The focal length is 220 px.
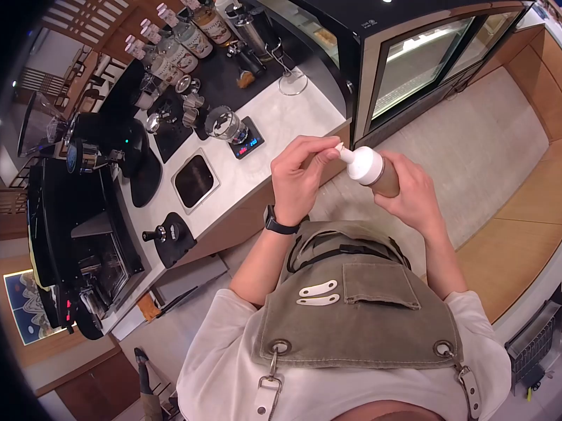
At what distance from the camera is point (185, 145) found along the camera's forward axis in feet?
2.237

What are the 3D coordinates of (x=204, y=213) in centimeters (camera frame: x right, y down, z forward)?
(-24.3, 0.8, 65.7)

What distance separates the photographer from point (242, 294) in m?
0.377

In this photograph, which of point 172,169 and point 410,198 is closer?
point 410,198

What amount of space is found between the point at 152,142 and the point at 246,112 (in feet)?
1.428

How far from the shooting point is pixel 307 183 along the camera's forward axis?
293 millimetres

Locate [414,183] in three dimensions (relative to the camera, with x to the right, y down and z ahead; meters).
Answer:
(0.202, -0.042, 0.283)

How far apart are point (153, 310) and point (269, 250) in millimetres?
977

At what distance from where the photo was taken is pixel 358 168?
0.290 meters

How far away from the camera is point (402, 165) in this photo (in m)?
0.287

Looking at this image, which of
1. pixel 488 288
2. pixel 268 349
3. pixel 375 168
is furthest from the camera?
pixel 488 288

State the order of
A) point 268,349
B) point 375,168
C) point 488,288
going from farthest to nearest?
point 488,288 > point 375,168 > point 268,349

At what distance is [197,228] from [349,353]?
2.001 feet

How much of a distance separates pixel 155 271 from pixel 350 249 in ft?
2.493

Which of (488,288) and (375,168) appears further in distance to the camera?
(488,288)

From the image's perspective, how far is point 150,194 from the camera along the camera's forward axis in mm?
734

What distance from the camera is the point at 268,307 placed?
281mm

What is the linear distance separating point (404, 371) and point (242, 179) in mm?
584

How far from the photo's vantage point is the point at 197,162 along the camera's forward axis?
664 mm

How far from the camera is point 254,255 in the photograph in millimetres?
367

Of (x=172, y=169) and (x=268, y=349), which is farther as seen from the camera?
(x=172, y=169)

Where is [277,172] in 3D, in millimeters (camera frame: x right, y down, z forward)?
(-5, -50, 287)

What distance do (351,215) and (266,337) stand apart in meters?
1.302
